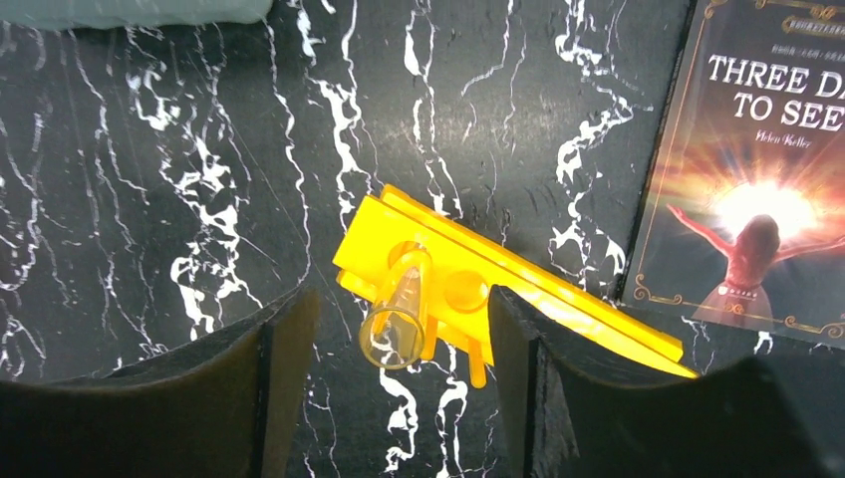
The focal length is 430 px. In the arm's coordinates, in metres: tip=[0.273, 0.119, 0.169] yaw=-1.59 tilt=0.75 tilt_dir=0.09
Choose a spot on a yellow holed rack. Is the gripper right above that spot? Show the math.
Yellow holed rack: at (421, 266)
Spot straight below the gripper: (412, 273)
Error right in the picture ≈ 0.003 m
Error up in the picture ≈ 0.001 m
Picture right, in the arm's axes = (cos(yaw), sin(yaw)) = (cos(-1.59), sin(-1.59)) = (-0.019, -1.000)
Picture up, in the arm's axes = (-sin(yaw), cos(yaw)) = (1.000, -0.019)
Move = error right * picture right + error up * picture up = 0.003 * (-0.019, -1.000) + 0.001 * (1.000, -0.019) = (0.001, -0.003) m
New position = tip + move = (0.273, 0.119) + (0.001, -0.003) = (0.274, 0.116) m
Length of the move = sqrt(0.001^2 + (-0.003)^2) = 0.003 m
Lined up (within 0.02 m)? 0.003 < 0.02, so yes
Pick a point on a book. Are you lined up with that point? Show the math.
Book: at (737, 254)
Spot straight below the gripper: (412, 273)
Error right in the picture ≈ 0.203 m
Error up in the picture ≈ -0.009 m (measured in the arm's xy plane; from this camera angle, the point appears above the landing spot)
Picture right, in the arm's axes = (cos(yaw), sin(yaw)) = (cos(-1.59), sin(-1.59)) = (-0.019, -1.000)
Picture up, in the arm's axes = (-sin(yaw), cos(yaw)) = (1.000, -0.019)
Move = error right * picture right + error up * picture up = 0.203 * (-0.019, -1.000) + (-0.009) * (1.000, -0.019) = (-0.013, -0.203) m
New position = tip + move = (0.273, 0.119) + (-0.013, -0.203) = (0.260, -0.084) m
Length of the move = sqrt((-0.013)^2 + (-0.203)^2) = 0.203 m
Lined up (within 0.02 m)? 0.203 >= 0.02, so no
